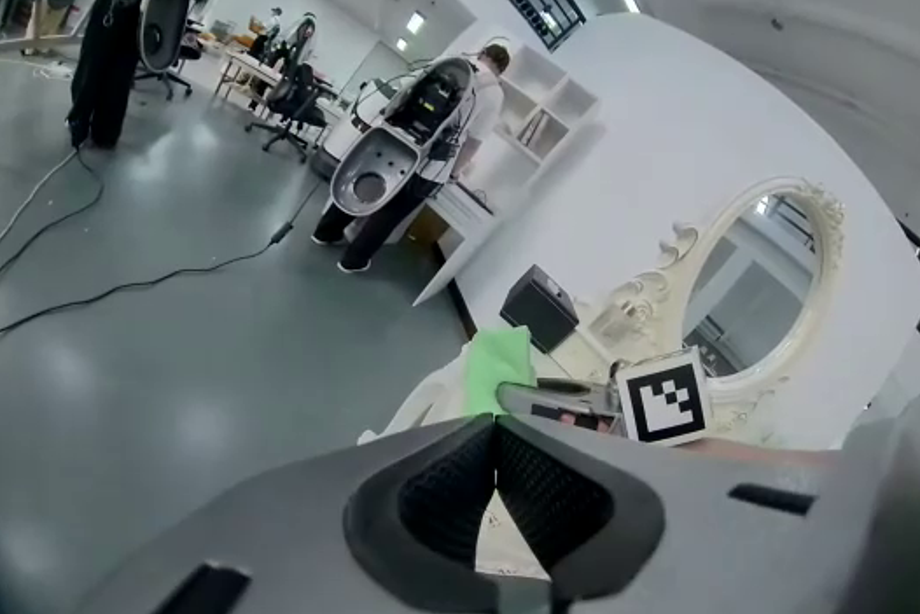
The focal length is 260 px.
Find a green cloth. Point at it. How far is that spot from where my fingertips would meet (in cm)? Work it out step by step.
Where the fingertips would meet: pixel (506, 407), depth ≈ 11.0 cm
Green cloth: pixel (497, 352), depth ≈ 28.7 cm
Ahead = object depth − fingertip depth = 28.7 − 11.0 = 17.7 cm
Right of the fingertips ≈ 0.2 cm
Down from the fingertips ≈ 2.0 cm
Distance = √(ahead² + right² + down²) = √(17.7² + 0.2² + 2.0²) = 17.8 cm
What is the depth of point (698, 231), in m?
0.489
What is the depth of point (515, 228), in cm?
196.5
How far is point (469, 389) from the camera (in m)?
0.269
